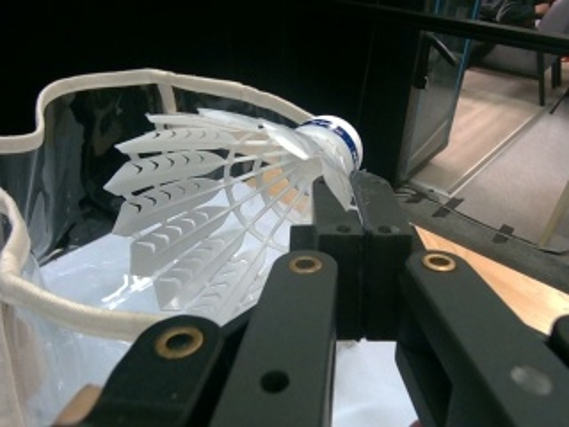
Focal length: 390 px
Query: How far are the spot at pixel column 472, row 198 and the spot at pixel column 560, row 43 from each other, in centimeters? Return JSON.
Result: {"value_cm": 104.3}
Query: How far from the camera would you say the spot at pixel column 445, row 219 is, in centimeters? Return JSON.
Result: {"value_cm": 162.4}
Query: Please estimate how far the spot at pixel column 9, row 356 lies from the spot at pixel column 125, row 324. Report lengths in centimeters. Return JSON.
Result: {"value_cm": 6.0}
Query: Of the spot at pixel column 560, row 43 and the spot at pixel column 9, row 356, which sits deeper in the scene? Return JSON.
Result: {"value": "spot at pixel column 560, row 43"}
